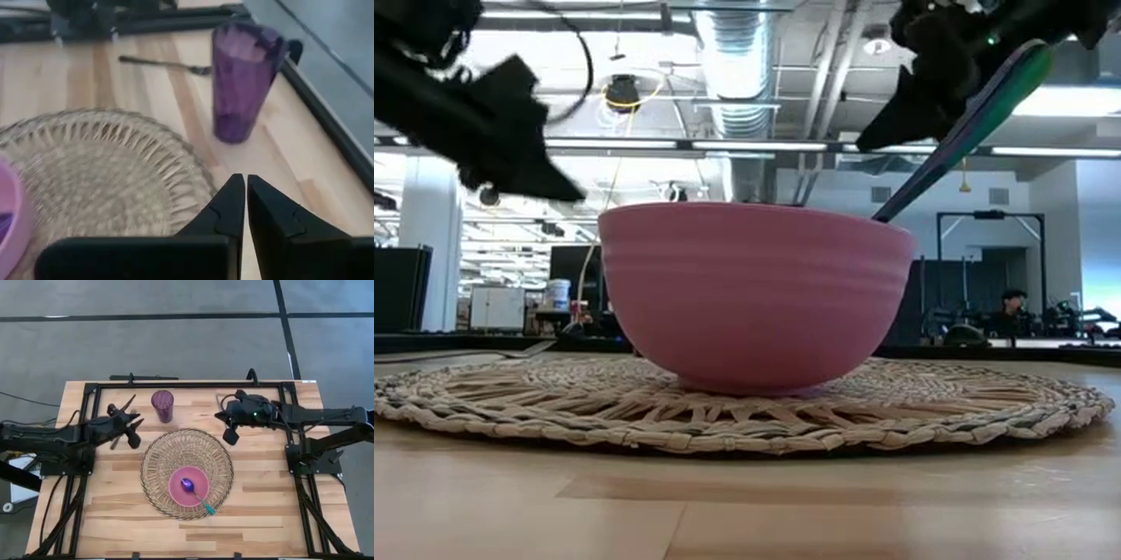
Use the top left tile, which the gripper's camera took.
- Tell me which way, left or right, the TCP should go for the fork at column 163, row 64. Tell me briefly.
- Left, no doubt.
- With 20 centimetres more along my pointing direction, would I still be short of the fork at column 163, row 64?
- yes
